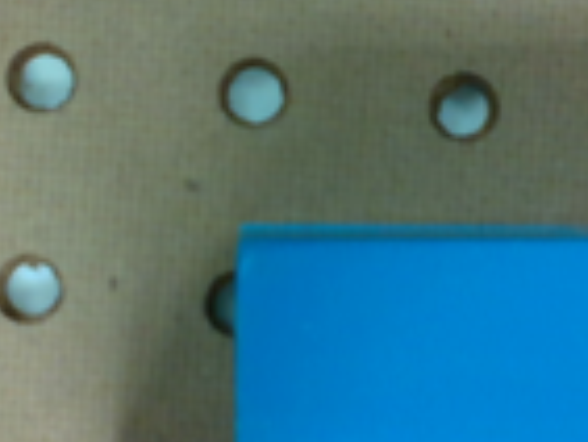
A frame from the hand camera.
The camera is separated from the spot at <285, 135> by 153 mm.
The camera sees the spot at <419, 64> at a depth of 154 mm.
Relative to the camera, the spot at <52, 52> sits at a depth of 152 mm.
From the lens, the spot at <327, 344> is about 120 mm away.
distance from the spot at <419, 64> to the spot at <52, 52> is roughly 44 mm
